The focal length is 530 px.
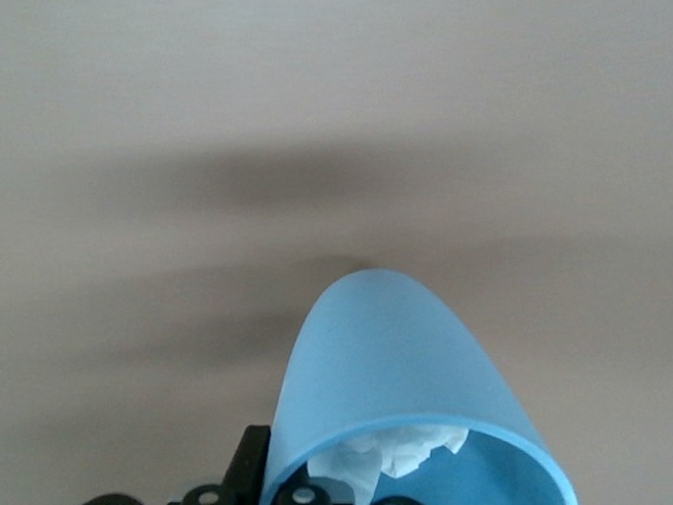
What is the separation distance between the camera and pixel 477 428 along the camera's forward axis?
0.401ft

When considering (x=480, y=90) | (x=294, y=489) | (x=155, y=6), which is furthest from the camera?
(x=480, y=90)

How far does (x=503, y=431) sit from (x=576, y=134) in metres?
0.190

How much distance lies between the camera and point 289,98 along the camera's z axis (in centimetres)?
24.4

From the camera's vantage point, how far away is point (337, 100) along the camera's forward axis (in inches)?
9.72

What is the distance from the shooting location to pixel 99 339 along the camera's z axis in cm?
27.1

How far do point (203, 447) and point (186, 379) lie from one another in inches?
1.81

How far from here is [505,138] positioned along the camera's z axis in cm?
26.1

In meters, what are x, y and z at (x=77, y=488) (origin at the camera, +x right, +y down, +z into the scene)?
(-0.154, 0.140, 0.300)

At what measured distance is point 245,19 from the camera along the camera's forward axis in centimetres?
23.2

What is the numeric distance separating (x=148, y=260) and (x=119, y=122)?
6.9 cm

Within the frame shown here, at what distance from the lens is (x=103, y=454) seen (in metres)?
0.294

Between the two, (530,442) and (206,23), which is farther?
(206,23)

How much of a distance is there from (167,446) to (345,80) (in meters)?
0.224

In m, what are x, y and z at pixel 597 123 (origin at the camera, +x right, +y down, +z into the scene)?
(0.127, -0.063, 0.263)

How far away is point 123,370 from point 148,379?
0.046 feet

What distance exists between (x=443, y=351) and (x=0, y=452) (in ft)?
0.905

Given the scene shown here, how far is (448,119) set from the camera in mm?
255

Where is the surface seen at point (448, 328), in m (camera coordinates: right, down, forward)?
(0.037, 0.025, 0.176)

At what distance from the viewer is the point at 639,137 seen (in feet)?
0.877

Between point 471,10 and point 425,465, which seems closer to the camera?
point 425,465

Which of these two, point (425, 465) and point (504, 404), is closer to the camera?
point (504, 404)

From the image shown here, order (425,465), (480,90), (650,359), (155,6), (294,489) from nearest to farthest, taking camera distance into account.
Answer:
(294,489), (425,465), (155,6), (480,90), (650,359)
